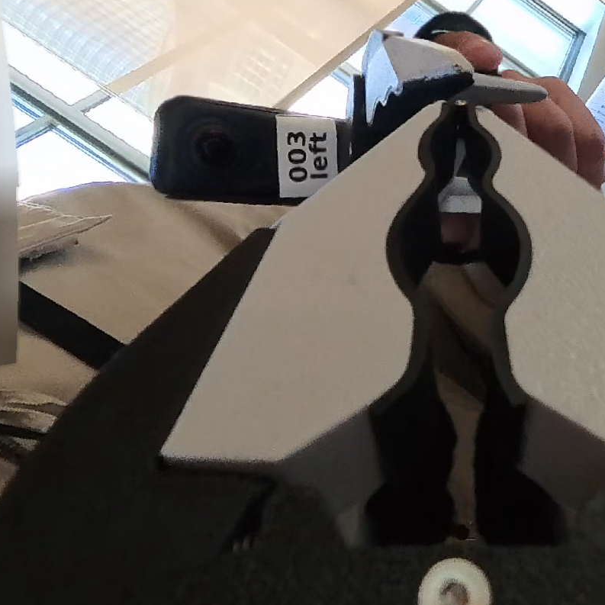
The spot at [435, 533] has a depth from the camera of 29.6 cm.
The z-distance from the camera to the spot at [603, 213] is 8.9 cm.
The range from the camera to the spot at [442, 476] is 31.6 cm.
With the spot at [238, 442] set to zero depth, the spot at [306, 229] sits at 2.4 cm.
Looking through the camera, the spot at [515, 226] is about 9.1 cm away.
Measured from the camera, the spot at [283, 268] is 9.2 cm away.
